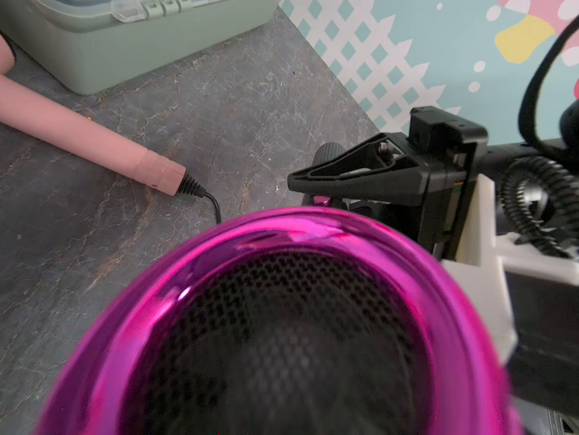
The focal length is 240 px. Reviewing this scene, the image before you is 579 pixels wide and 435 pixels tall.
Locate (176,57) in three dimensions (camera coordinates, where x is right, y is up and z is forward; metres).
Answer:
(-0.154, 0.204, 0.335)

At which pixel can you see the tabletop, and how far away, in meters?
(47, 226), 0.225 meters

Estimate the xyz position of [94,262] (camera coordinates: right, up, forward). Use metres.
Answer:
(-0.177, -0.038, 0.233)

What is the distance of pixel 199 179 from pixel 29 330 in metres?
0.190

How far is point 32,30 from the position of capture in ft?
0.723

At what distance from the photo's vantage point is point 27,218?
8.69 inches

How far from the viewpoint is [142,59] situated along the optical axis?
0.286 m

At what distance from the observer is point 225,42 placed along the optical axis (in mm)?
419

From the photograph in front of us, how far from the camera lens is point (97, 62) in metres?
0.240

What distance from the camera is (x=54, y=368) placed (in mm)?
200

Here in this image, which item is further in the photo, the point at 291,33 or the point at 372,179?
the point at 291,33

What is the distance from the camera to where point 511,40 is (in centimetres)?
43.1

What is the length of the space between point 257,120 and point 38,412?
0.373 m

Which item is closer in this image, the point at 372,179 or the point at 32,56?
the point at 372,179

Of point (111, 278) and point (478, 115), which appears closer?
point (111, 278)

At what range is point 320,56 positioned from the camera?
58.0cm

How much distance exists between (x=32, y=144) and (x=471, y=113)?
739mm

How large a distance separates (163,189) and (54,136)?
92 millimetres

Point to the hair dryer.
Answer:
(291,331)
